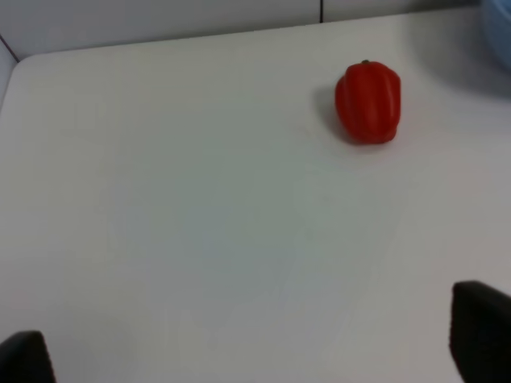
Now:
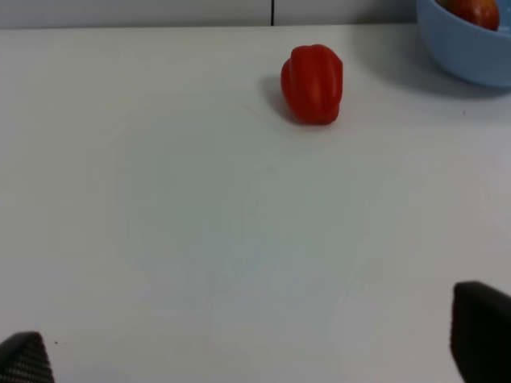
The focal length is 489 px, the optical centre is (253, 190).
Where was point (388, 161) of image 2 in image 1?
[452, 183]
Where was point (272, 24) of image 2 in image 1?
[321, 21]
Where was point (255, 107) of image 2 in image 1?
[308, 126]
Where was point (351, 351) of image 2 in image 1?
out of view
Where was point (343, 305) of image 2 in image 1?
[411, 353]
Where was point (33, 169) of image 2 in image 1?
[101, 212]
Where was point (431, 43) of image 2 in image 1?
[498, 45]
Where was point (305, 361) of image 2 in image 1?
out of view
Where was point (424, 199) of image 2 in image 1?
[492, 228]
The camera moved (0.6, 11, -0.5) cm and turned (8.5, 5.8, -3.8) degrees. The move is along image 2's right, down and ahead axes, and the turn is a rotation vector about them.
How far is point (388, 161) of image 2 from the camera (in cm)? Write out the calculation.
Same point in image 1: (452, 183)
Lens distortion: small
Corrected for the turn = (452, 183) rotated by (-8.5, -5.8, 3.8) degrees = (396, 266)
Parallax in y = 266 - 161 = 105 px
Pixels from centre = 266 - 190 = 76 px
Depth = (focal length × move down - pixels from centre × move ahead) / parallax = (489 × 11 - 76 × (-0.5)) / 105 = (5379 - (-38)) / 105 = 5417 / 105 = 51.6 cm
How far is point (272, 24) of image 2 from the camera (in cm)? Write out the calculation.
Same point in image 1: (321, 21)
Lens distortion: small
Corrected for the turn = (321, 21) rotated by (-8.5, -5.8, 3.8) degrees = (278, 103)
Parallax in y = 103 - 24 = 79 px
Pixels from centre = 103 - 190 = -87 px
Depth = (focal length × move down - pixels from centre × move ahead) / parallax = (489 × 11 - (-87) × (-0.5)) / 79 = (5379 - 43.5) / 79 = 5335.5 / 79 = 67.5 cm
